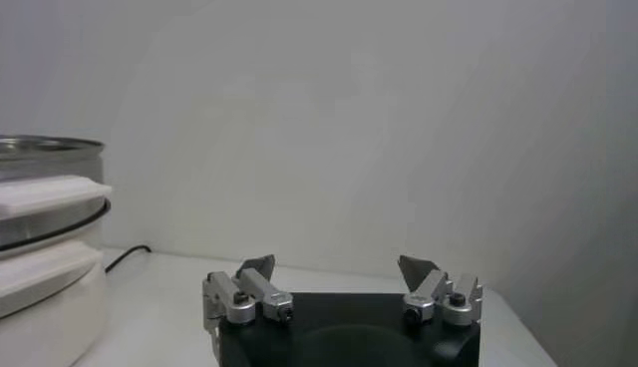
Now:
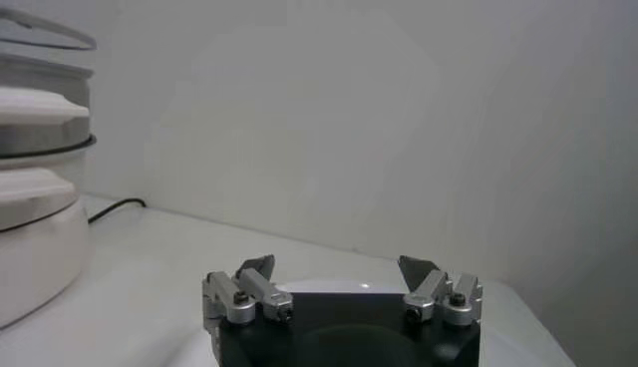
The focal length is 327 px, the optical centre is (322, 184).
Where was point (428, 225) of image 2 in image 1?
[416, 244]
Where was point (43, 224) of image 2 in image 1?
[74, 289]
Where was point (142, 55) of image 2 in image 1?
[138, 113]
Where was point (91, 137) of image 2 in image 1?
[106, 201]
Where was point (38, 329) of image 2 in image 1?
out of view
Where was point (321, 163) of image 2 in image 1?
[313, 196]
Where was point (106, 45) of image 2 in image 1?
[104, 106]
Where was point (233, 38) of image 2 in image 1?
[222, 91]
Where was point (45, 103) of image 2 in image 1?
[76, 188]
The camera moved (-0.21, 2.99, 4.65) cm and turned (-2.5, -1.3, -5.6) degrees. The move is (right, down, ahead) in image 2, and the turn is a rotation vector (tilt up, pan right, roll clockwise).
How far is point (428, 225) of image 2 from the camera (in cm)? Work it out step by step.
Match in image 1: (416, 244)
Lens distortion: small
Corrected for the turn = (416, 244) rotated by (2.5, 1.3, 5.6) degrees = (418, 239)
Parallax in y = 239 - 225 = 14 px
Pixels from centre = 239 - 184 = 55 px
Depth = (focal length × move down - pixels from centre × move ahead) / parallax = (327 × 2.99 - 55 × 4.65) / 14 = (977.73 - 255.75) / 14 = 721.98 / 14 = 51.6 cm
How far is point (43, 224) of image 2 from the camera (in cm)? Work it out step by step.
Match in image 1: (74, 289)
Lens distortion: small
Corrected for the turn = (74, 289) rotated by (2.5, 1.3, 5.6) degrees = (80, 248)
Parallax in x = 80 - 43 = 37 px
Pixels from centre = 80 - 322 = -242 px
Depth = (focal length × move right - pixels from centre × move ahead) / parallax = (327 × (-0.21) - (-242) × 4.65) / 37 = (-68.67 - (-1125.3)) / 37 = 1056.63 / 37 = 28.6 cm
